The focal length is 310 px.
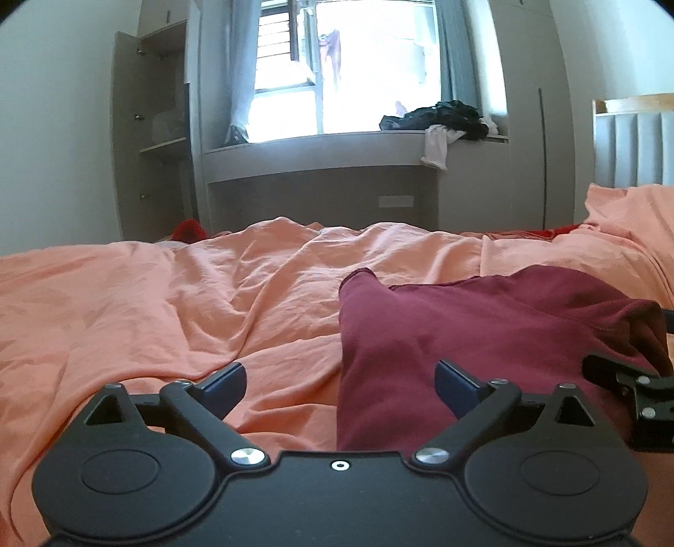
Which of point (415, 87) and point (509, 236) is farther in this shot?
point (415, 87)

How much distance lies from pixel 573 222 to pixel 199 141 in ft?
7.97

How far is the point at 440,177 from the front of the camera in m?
1.65

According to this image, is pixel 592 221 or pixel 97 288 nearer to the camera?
pixel 97 288

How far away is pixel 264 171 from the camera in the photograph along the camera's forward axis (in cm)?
169.0

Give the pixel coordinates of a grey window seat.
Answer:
[316, 147]

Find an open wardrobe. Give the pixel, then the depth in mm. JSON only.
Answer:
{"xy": [156, 126], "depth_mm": 1691}

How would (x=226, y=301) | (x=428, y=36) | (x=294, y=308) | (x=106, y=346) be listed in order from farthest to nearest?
(x=428, y=36), (x=226, y=301), (x=294, y=308), (x=106, y=346)

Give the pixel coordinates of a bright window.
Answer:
(371, 67)

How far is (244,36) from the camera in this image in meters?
1.67

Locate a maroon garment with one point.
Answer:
(485, 337)

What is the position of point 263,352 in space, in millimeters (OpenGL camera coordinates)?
(-84, -64, -323)

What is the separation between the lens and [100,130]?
126.0 centimetres

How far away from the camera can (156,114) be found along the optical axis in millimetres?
1723

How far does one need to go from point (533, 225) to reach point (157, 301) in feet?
6.66

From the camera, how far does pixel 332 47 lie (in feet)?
7.21

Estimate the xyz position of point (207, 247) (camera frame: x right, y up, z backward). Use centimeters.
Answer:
(-33.2, 11.1, -71.9)

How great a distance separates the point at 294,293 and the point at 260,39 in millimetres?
2634

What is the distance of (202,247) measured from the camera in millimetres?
711

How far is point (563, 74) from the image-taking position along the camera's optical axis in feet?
4.37

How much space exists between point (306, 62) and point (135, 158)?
1318 mm
